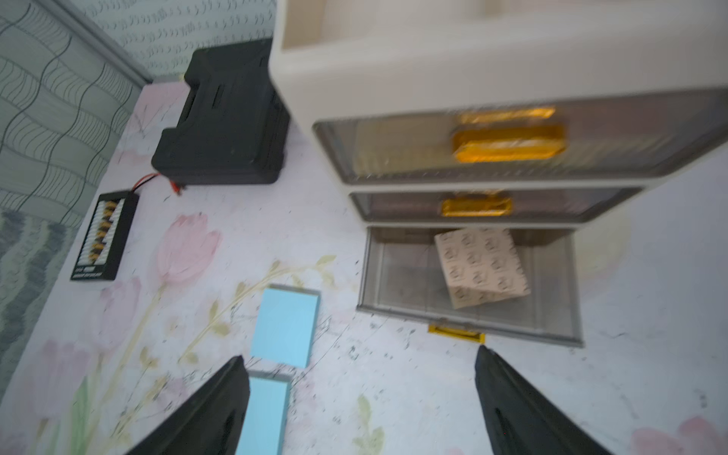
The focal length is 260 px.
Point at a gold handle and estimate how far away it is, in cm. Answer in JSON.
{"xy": [529, 143], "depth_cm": 11.8}
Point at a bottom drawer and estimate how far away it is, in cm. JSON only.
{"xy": [403, 291], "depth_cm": 31.1}
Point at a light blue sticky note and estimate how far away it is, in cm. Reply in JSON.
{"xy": [289, 308], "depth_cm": 32.2}
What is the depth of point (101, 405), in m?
0.344
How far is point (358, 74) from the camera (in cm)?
10.0
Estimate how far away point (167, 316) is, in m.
0.366
